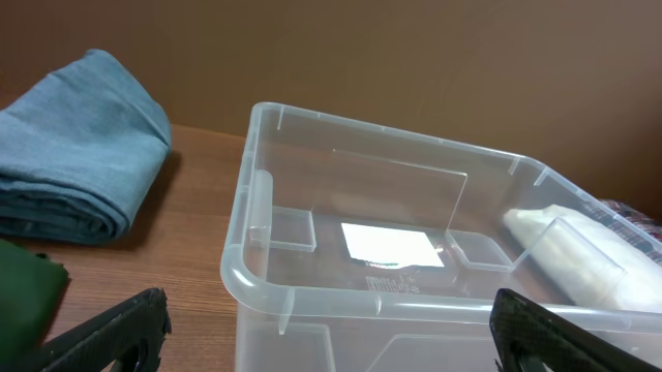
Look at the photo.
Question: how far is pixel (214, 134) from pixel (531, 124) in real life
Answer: 597 millimetres

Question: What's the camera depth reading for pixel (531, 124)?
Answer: 652 millimetres

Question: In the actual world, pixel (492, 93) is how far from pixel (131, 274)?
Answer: 615 millimetres

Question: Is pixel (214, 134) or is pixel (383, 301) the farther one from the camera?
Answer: pixel (214, 134)

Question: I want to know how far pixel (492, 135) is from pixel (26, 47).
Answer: 790 millimetres

